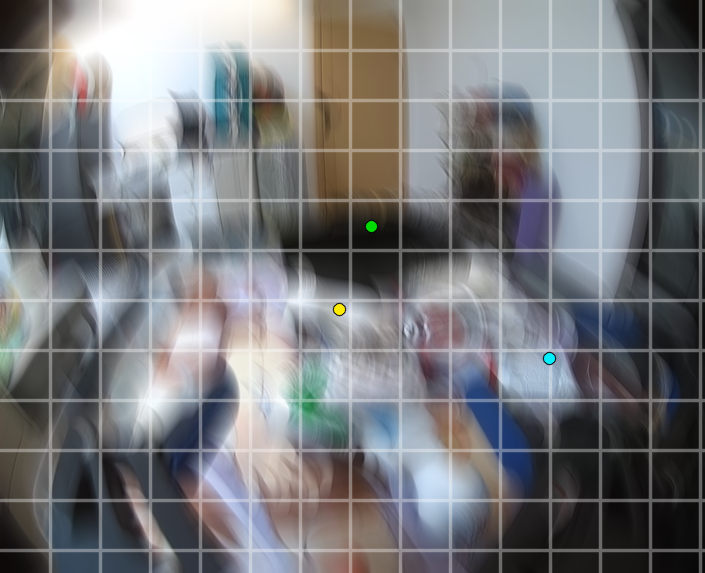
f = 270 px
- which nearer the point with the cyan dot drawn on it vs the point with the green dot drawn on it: the point with the cyan dot drawn on it
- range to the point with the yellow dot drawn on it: 18.9 cm
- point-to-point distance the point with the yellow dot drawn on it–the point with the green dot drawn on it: 17.4 cm
